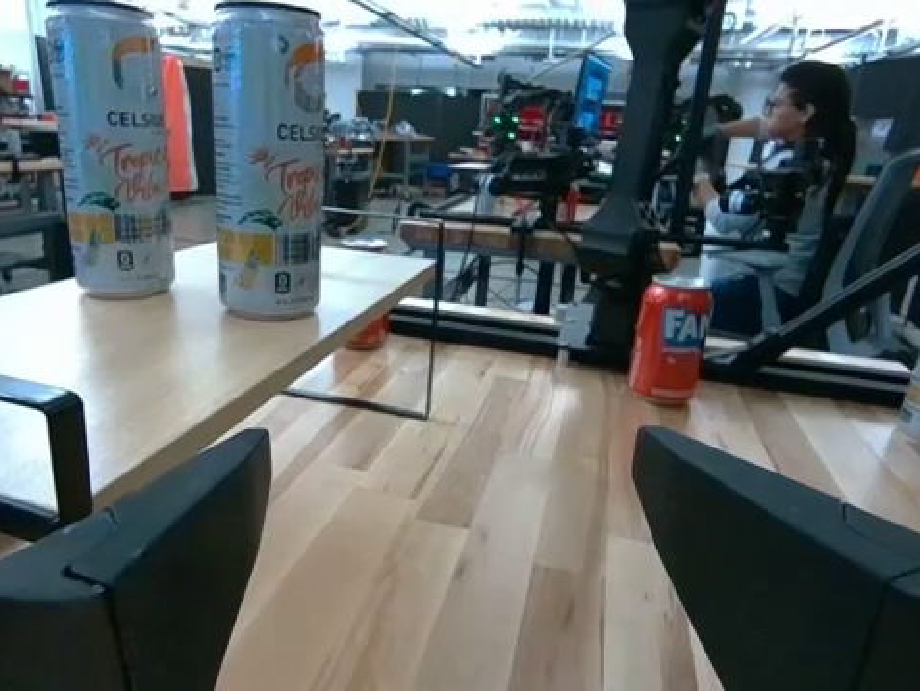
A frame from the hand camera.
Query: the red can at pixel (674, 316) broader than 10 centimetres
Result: no
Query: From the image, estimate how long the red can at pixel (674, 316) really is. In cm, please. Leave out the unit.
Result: 12.6
